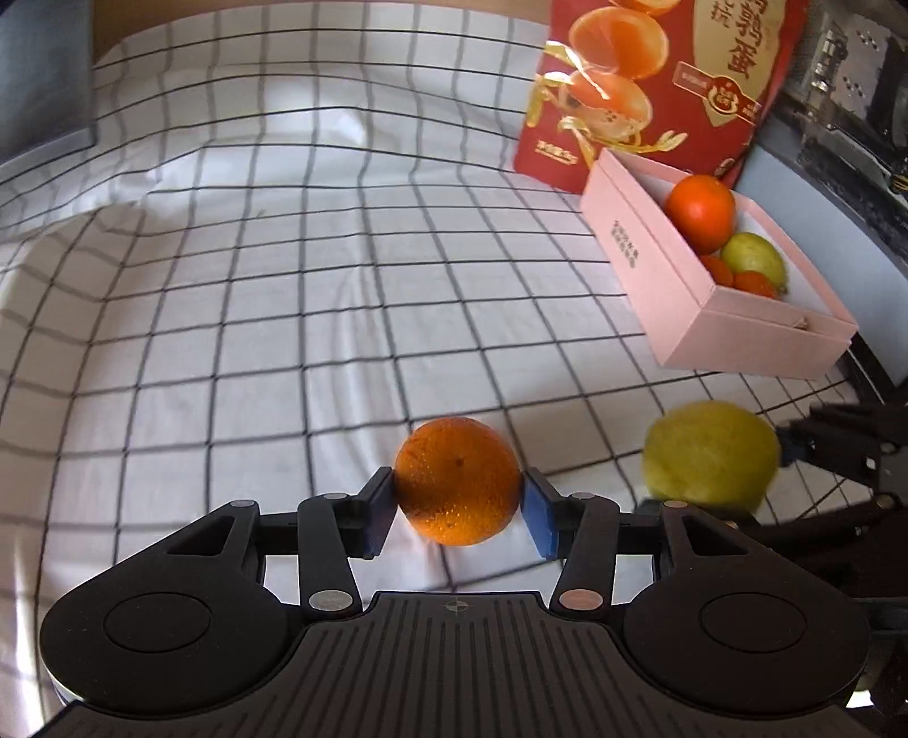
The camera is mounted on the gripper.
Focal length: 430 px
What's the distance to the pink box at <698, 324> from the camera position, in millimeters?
approx. 214 millimeters
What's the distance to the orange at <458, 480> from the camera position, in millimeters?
approx. 126 millimeters
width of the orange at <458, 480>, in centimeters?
approx. 4.0 centimeters
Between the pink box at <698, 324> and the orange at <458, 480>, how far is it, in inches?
approx. 6.9 inches
